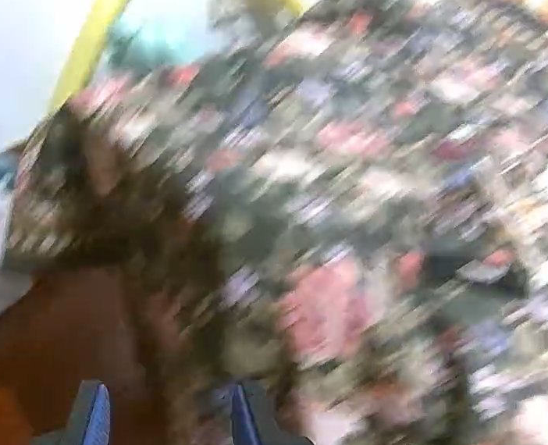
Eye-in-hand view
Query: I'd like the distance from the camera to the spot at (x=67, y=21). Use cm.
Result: 88.0 cm
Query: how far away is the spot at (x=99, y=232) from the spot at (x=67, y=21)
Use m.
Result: 0.645 m
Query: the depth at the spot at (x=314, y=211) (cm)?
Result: 30.1 cm
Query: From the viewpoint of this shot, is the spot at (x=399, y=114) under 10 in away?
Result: nope
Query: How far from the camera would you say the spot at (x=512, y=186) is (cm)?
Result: 37.8 cm
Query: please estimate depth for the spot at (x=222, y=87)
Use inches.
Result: 16.2 in
